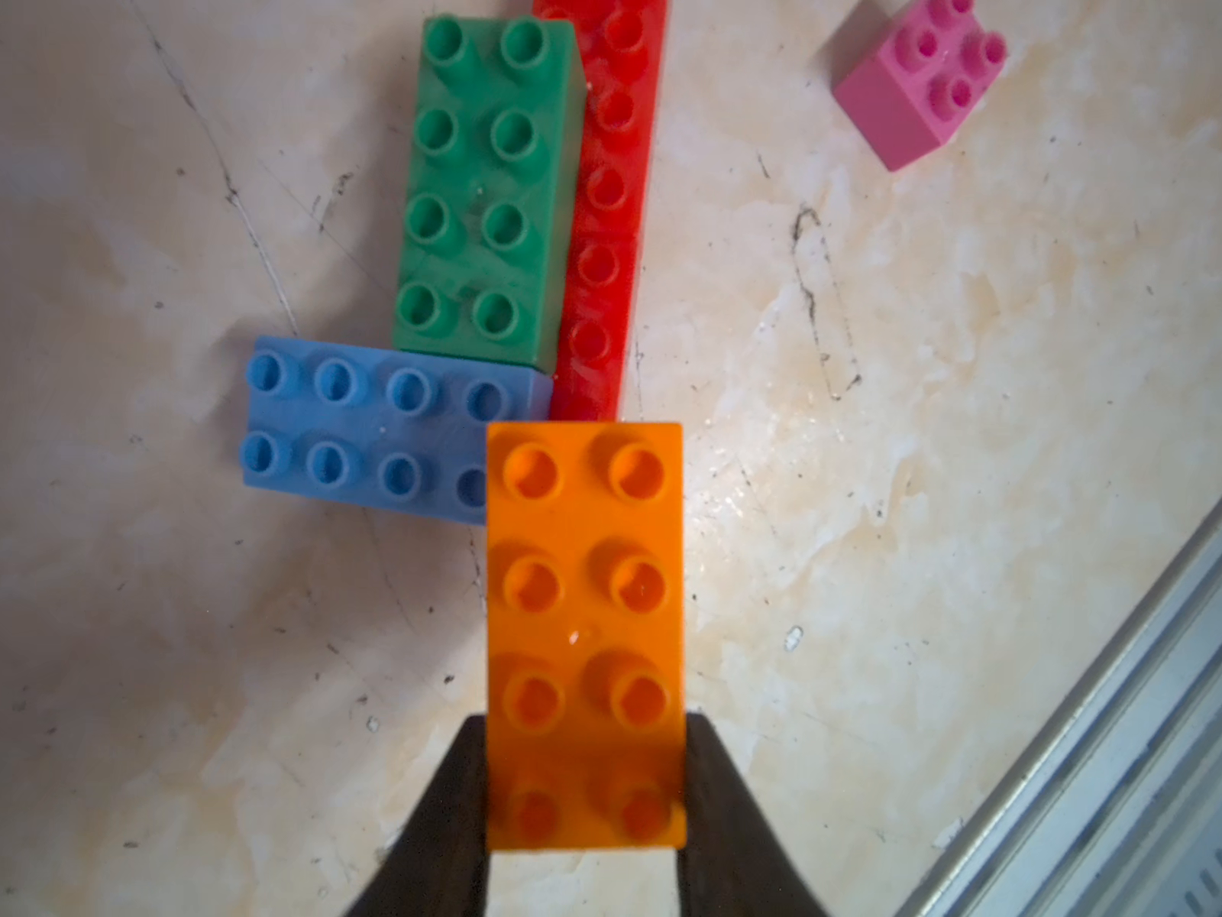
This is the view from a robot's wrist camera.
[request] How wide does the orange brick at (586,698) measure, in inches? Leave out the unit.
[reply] 1.2
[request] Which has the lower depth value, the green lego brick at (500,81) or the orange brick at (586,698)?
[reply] orange brick
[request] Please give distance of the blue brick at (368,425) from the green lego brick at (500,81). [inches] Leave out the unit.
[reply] 2.8
